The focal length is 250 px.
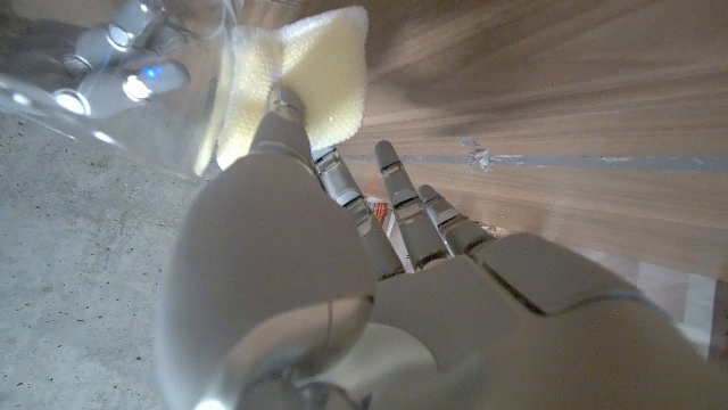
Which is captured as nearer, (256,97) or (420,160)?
(256,97)

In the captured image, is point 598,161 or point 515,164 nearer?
point 598,161

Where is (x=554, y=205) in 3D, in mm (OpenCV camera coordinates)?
(208, -6, 267)

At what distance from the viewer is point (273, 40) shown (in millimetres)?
115

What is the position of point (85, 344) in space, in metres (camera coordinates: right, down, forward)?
(-0.629, 0.282, 0.586)

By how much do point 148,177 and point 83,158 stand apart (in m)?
0.11

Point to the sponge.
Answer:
(307,92)

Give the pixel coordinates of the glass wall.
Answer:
(138,125)

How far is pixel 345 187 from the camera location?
16.5 centimetres

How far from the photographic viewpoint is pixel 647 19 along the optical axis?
8.8 centimetres

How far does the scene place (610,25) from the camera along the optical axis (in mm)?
94

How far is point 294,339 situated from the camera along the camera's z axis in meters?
0.04

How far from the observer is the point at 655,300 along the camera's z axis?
1.002ft

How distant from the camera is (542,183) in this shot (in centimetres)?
23.4

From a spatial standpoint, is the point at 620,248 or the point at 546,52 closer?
the point at 546,52

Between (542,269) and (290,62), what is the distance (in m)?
0.12

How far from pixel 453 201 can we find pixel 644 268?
24.0cm

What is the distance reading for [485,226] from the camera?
49.3 cm

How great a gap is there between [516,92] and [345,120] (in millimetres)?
98
